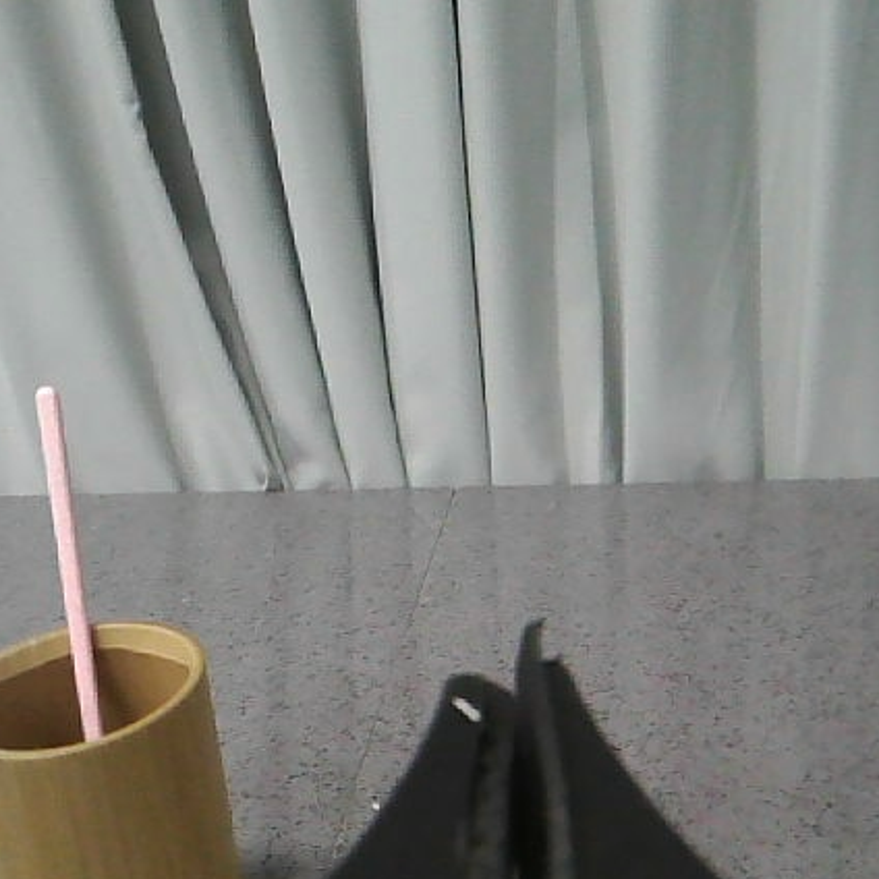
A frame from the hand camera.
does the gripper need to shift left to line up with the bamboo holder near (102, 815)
Yes.
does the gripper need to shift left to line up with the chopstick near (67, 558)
Yes.
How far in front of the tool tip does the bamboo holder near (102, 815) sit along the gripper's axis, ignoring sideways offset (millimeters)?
154 mm.
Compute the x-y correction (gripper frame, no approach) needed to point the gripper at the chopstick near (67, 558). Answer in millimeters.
Left 155 mm, down 86 mm.
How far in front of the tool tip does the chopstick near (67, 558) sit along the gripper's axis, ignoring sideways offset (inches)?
9.1 in.
